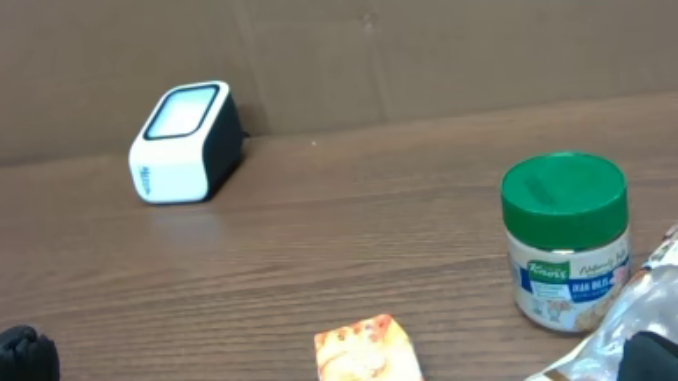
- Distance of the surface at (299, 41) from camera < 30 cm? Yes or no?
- No.
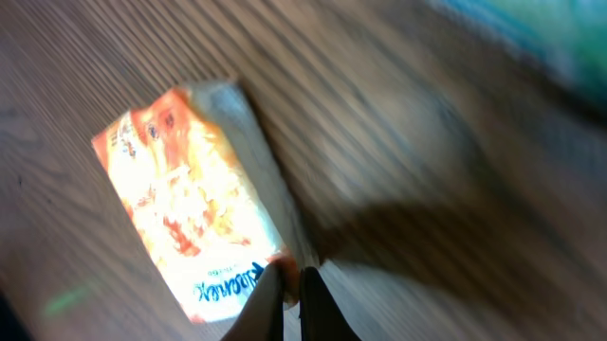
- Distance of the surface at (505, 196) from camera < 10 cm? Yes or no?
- Yes.
